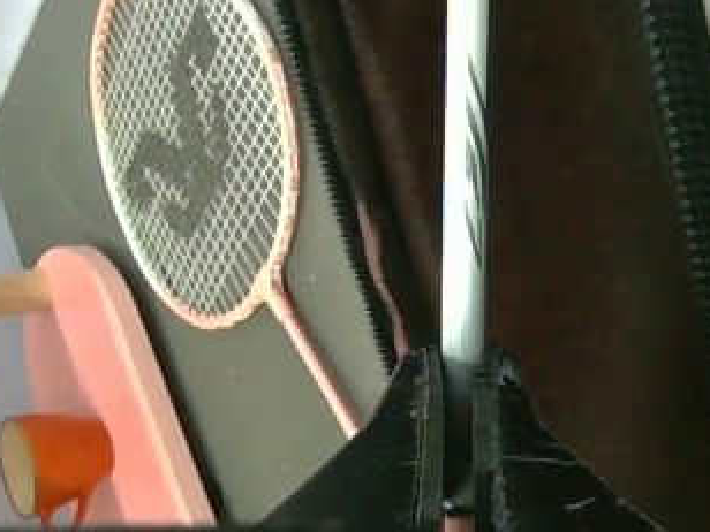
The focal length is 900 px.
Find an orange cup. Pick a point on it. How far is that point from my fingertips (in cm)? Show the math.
Where the fingertips would meet: pixel (464, 373), depth ≈ 14.9 cm
Orange cup: pixel (56, 457), depth ≈ 55.8 cm
Ahead = object depth - fingertip depth = 55.8 - 14.9 = 40.9 cm
Right of the fingertips ≈ -25.2 cm
Down from the fingertips ≈ 10.5 cm
Distance = sqrt(ahead^2 + right^2 + down^2) = sqrt(40.9^2 + (-25.2)^2 + 10.5^2) = 49.2 cm
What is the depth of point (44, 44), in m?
0.67
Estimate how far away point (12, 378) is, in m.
0.75
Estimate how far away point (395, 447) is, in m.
0.10
